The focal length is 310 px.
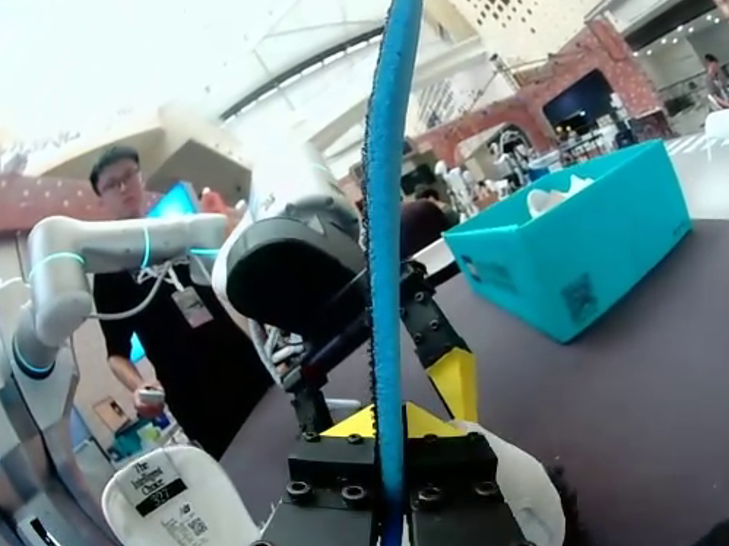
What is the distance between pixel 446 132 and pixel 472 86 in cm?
126.3

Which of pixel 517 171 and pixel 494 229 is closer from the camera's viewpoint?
pixel 494 229

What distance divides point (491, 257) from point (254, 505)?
0.47m

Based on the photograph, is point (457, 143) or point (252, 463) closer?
point (252, 463)

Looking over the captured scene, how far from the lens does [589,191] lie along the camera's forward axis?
253 mm

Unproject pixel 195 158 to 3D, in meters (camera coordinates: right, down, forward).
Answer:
(-3.606, -2.436, 5.467)

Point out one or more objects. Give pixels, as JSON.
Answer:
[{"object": "insole", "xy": [389, 194]}]

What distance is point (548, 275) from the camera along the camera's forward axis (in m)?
0.27

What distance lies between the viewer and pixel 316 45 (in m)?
5.74

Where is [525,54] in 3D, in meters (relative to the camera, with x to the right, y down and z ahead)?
(3.047, -4.488, 4.390)

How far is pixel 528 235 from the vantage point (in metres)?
0.26

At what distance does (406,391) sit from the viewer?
40.4cm

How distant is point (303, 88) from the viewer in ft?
21.35

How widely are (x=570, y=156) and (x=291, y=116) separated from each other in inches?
241.06

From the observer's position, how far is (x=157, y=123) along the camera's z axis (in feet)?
16.06

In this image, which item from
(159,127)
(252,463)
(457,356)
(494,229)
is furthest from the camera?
(159,127)

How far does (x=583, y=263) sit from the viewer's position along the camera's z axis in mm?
261

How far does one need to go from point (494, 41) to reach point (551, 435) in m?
7.21
